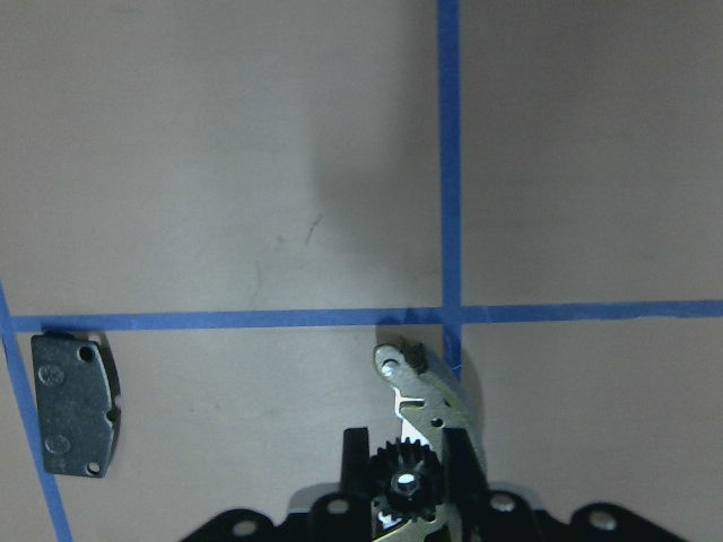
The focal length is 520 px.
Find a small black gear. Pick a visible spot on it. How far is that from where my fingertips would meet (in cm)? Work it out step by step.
Where the fingertips would meet: pixel (405, 460), depth ≈ 16.0 cm
Small black gear: pixel (408, 479), depth ≈ 15.5 cm
Forward = object depth - fingertip depth = 15.5 - 16.0 = -0.5 cm
Right of the fingertips ≈ 0.1 cm
Down from the fingertips ≈ 0.3 cm
Total distance = sqrt(forward^2 + right^2 + down^2) = sqrt((-0.5)^2 + 0.1^2 + 0.3^2) = 0.6 cm
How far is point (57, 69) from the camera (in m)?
0.24
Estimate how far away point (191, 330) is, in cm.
28.4
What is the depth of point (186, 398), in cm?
29.8
